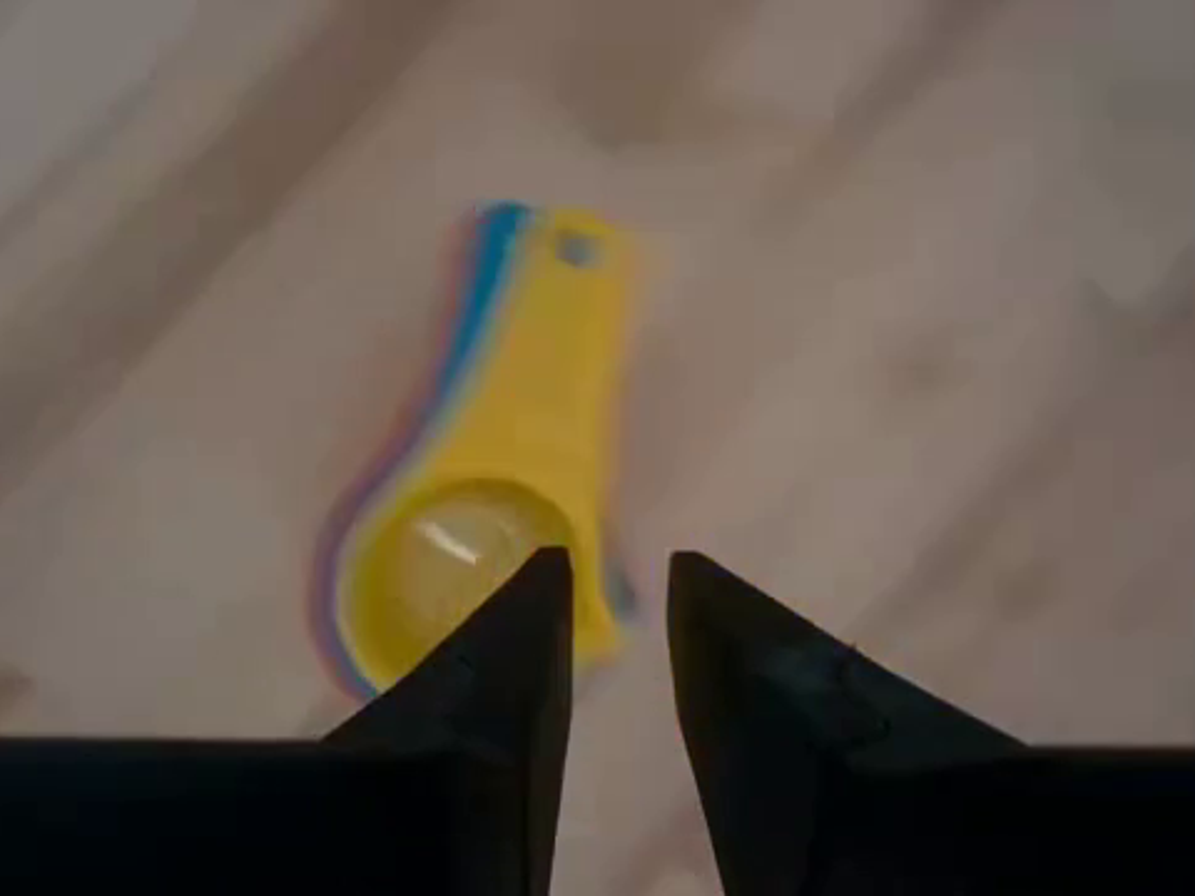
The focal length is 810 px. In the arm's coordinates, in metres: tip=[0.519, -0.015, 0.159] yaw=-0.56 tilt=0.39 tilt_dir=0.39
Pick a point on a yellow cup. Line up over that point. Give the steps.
Yellow cup: pixel (481, 548)
Spot straight below the gripper: (482, 500)
Error right in the picture ~ -0.008 m
Error up in the picture ~ -0.008 m
Picture right, in the arm's axes = (cos(yaw), sin(yaw)) = (cos(-0.56), sin(-0.56)) = (0.847, -0.531)
Picture up, in the arm's axes = (-sin(yaw), cos(yaw)) = (0.531, 0.847)
Move = error right * picture right + error up * picture up = -0.008 * (0.847, -0.531) + (-0.008) * (0.531, 0.847) = (-0.011, -0.003) m
Goal = tip + move = (0.519, -0.015) + (-0.011, -0.003) = (0.508, -0.018) m
Distance to move = sqrt((-0.011)**2 + (-0.003)**2) = 0.011 m
Lined up already (within 0.02 m)? 0.011 < 0.02, so yes
